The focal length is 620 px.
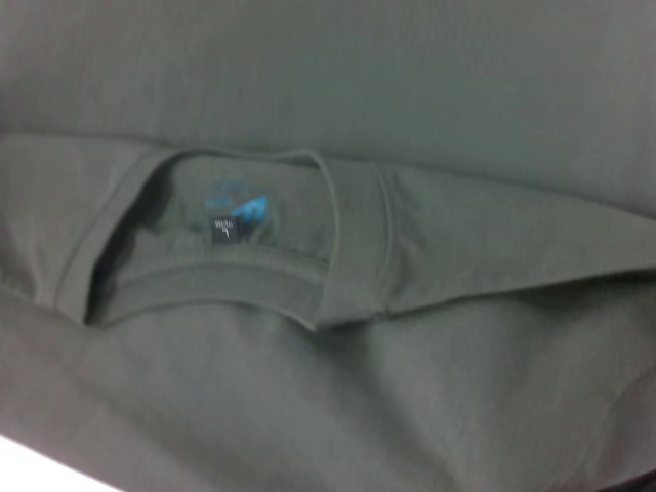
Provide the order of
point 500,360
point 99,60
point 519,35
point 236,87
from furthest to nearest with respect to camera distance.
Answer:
point 99,60
point 236,87
point 519,35
point 500,360

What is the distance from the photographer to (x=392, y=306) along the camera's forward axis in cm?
26.7

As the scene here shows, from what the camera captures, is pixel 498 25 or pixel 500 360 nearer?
pixel 500 360

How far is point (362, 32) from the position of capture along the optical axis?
12.46 inches

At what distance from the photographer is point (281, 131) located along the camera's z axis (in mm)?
319

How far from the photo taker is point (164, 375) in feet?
0.998

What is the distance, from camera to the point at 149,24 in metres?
0.384

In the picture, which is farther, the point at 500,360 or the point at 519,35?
the point at 519,35

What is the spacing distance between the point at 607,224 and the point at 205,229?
0.189m

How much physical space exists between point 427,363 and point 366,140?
110 mm

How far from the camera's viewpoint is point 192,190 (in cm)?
33.1

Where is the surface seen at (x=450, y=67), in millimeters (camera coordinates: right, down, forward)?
(54, -84, 290)

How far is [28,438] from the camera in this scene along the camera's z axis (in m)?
0.328

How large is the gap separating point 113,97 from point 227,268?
5.78 inches

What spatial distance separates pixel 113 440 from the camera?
0.304m

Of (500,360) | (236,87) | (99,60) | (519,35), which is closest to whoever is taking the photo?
(500,360)

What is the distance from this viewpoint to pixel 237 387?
11.22 inches

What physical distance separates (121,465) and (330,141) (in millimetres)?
186

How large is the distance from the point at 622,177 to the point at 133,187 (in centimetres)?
24.3

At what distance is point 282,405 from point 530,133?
0.158 metres

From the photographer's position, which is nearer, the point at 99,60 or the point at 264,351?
the point at 264,351

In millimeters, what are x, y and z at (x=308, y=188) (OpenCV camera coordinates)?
(-13, -29, 305)

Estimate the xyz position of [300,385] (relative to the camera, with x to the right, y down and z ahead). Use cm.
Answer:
(-1.4, 6.0, 27.1)
